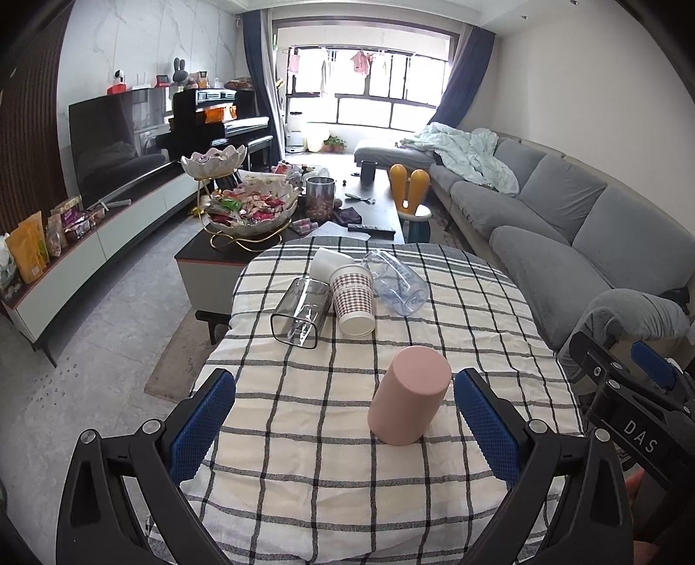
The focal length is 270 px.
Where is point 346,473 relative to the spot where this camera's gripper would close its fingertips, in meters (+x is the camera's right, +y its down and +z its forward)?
(0.002, 0.154, 0.106)

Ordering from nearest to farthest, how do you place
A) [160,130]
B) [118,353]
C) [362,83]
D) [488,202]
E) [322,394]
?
[322,394] → [118,353] → [488,202] → [160,130] → [362,83]

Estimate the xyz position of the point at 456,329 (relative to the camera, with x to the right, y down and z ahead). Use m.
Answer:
(0.188, 0.056, 0.419)

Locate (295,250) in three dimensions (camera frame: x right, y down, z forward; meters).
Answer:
(-0.106, -0.096, 0.564)

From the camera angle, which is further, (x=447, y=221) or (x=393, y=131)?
(x=393, y=131)

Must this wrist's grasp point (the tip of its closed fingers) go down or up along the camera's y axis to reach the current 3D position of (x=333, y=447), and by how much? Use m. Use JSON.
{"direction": "down", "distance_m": 0.132}

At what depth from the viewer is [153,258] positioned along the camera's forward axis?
4.571 feet

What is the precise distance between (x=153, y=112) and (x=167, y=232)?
3.613 ft

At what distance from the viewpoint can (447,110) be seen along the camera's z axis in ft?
8.202

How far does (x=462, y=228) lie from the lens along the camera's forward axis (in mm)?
1548

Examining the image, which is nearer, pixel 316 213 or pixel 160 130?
pixel 316 213

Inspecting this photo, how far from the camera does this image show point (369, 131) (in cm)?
402.2

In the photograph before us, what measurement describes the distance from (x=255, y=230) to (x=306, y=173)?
0.585 metres

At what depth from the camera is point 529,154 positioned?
5.255 feet

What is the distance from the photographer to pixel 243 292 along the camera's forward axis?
1.473 ft

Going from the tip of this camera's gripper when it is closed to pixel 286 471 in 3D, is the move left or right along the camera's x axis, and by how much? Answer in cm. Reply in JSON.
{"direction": "left", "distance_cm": 6.1}

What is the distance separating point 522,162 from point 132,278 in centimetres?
295.9

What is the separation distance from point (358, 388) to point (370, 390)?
0.016m

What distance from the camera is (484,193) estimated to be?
56.10 inches

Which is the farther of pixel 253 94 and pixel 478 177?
pixel 253 94

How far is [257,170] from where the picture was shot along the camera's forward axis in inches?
111.88

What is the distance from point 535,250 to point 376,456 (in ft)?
3.408

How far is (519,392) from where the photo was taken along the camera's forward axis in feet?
1.050

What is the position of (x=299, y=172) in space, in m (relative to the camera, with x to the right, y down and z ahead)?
(-0.203, -0.554, 1.104)

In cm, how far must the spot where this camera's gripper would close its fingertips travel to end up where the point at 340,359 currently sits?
23.4

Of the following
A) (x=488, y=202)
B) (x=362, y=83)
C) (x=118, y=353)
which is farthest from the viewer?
(x=362, y=83)

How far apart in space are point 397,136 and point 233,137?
298.3cm
